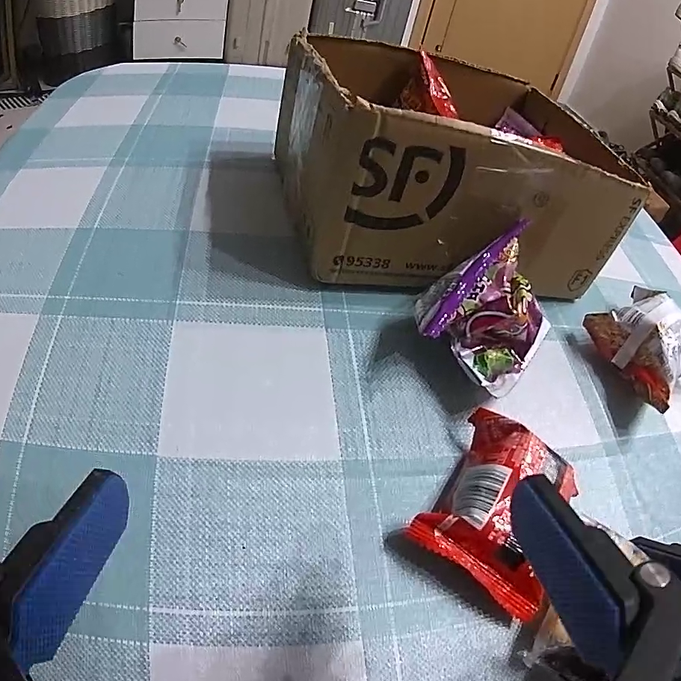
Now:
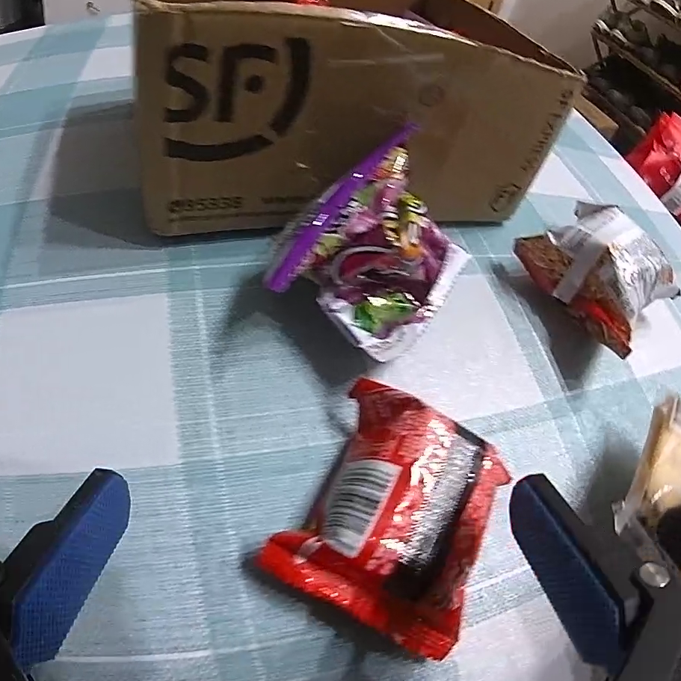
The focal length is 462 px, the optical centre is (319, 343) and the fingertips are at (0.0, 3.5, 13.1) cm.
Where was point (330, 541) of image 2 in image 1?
[465, 516]
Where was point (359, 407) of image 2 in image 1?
[474, 430]
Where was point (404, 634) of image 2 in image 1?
[504, 596]
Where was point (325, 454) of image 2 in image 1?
[447, 463]
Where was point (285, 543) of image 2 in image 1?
[427, 520]
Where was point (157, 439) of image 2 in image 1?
[321, 440]
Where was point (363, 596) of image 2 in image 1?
[479, 563]
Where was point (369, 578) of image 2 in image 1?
[485, 549]
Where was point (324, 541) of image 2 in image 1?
[459, 517]
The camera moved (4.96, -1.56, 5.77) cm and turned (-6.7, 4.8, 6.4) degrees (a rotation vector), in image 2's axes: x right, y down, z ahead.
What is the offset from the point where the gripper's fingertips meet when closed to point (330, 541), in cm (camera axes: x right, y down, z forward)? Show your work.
Same point in image 1: (465, 516)
Lens distortion: too large to triangulate
Depth by eye: about 13.6 cm
Right of the camera: about 0.4 cm
Down from the camera: about 6.2 cm
Offset = (right, down, depth) - fingertips = (0.4, 6.2, 13.6) - (0.0, 3.5, 13.1) = (0.4, 2.7, 0.5) cm
Between the fingers? no
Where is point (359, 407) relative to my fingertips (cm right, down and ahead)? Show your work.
Same point in image 1: (474, 430)
Lens distortion: too large to triangulate
Depth by eye: about 17.9 cm
Right of the camera = (x - centre x) * depth / focal length = (359 - 319) * 17.9 / 462 = 1.5 cm
Down from the camera = (y - centre y) * depth / focal length = (407 - 343) * 17.9 / 462 = 2.5 cm
Offset = (right, down, depth) - fingertips = (1.5, 2.5, 17.9) - (0.0, 3.5, 13.1) = (1.5, -1.0, 4.8) cm
Between the fingers? no
